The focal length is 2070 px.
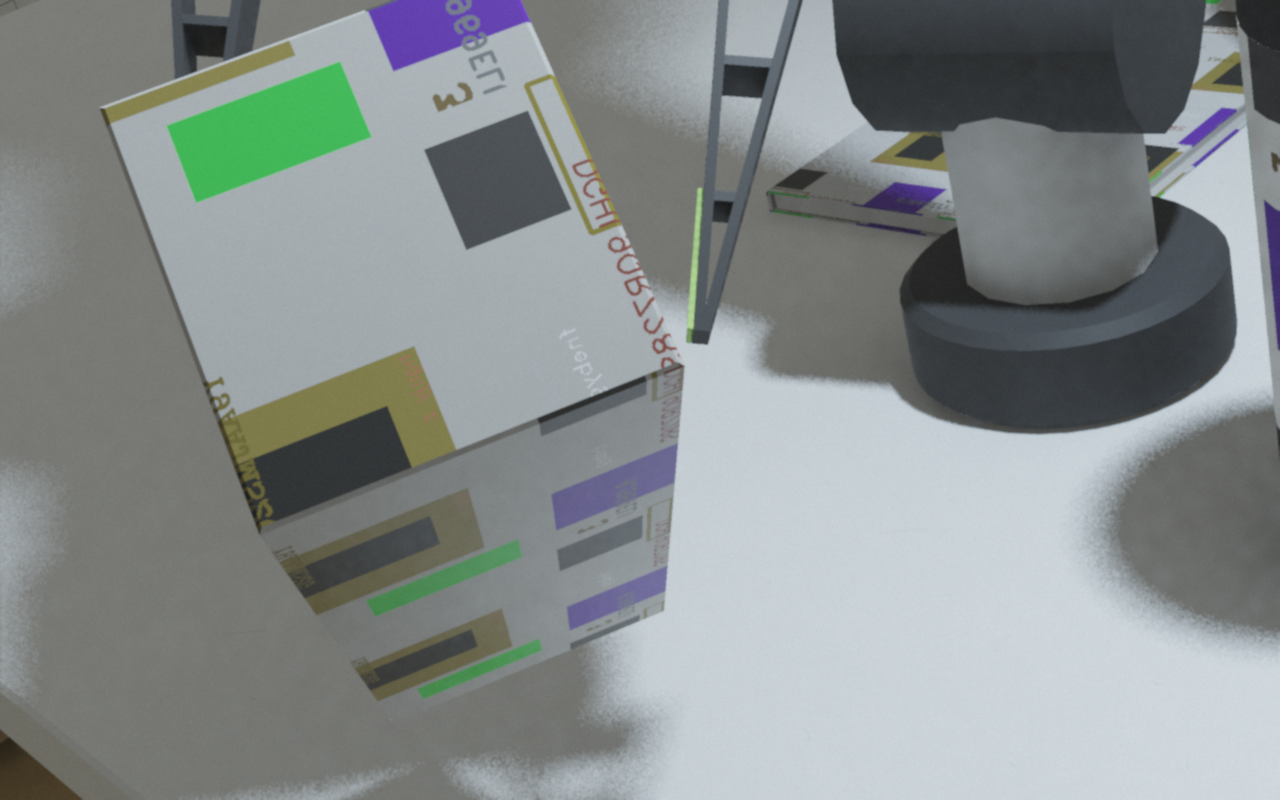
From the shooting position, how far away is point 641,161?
0.938m

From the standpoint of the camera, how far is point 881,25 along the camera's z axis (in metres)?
0.627

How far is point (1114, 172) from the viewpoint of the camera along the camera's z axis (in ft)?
2.109

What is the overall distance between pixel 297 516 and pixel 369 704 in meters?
0.316

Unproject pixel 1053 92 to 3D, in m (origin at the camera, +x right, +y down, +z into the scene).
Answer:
(0.122, -0.091, 0.610)

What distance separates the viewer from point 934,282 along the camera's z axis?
0.691 m

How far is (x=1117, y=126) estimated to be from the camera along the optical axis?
2.022 feet

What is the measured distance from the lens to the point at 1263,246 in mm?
530

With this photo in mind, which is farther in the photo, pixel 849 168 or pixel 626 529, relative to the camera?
pixel 849 168

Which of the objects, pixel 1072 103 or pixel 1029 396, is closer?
pixel 1072 103

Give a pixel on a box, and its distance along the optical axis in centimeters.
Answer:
(418,338), 31.7 centimeters

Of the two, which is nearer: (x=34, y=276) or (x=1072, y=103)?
(x=1072, y=103)

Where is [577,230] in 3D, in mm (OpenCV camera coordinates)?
(-10, -26, 322)

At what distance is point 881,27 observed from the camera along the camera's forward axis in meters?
0.627

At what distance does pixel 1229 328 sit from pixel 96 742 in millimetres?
380

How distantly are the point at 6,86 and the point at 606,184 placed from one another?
53.4 cm

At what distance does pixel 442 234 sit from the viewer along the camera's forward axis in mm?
322

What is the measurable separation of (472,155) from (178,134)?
47 millimetres
